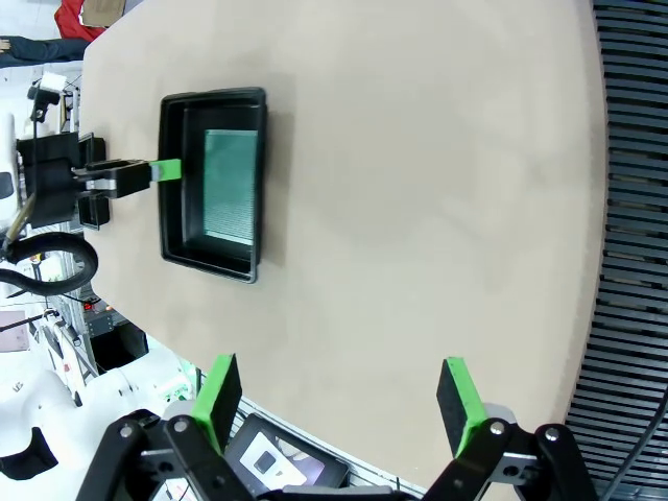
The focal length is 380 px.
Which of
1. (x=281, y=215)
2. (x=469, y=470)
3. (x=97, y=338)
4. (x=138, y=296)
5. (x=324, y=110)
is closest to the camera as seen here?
(x=469, y=470)

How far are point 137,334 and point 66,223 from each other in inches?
42.90

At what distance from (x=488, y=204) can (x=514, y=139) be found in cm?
5.1

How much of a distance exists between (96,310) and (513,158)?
81.81 inches

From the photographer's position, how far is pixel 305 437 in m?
0.649

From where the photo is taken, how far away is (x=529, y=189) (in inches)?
9.17

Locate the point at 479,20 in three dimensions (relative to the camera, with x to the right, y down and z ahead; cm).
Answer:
(10.7, -17.7, 22.0)

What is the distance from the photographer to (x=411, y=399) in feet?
1.065

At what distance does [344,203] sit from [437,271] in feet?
0.330

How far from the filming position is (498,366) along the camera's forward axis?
0.271 metres

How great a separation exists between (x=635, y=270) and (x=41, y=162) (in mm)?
464

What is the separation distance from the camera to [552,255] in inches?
9.14

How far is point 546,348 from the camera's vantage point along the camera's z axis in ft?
0.804

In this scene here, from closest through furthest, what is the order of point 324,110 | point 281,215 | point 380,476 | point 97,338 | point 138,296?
point 324,110
point 281,215
point 380,476
point 138,296
point 97,338

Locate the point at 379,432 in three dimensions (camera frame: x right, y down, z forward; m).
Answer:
(0.047, 0.178, 0.356)

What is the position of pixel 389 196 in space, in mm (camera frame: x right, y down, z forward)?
(45, -51, 298)

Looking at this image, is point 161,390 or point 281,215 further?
point 161,390

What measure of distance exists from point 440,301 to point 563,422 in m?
0.147

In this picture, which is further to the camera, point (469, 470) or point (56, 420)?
point (56, 420)

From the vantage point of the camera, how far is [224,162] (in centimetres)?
38.1

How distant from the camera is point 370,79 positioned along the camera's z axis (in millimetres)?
284

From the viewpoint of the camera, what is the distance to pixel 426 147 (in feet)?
0.888

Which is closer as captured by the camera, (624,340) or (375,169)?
(624,340)
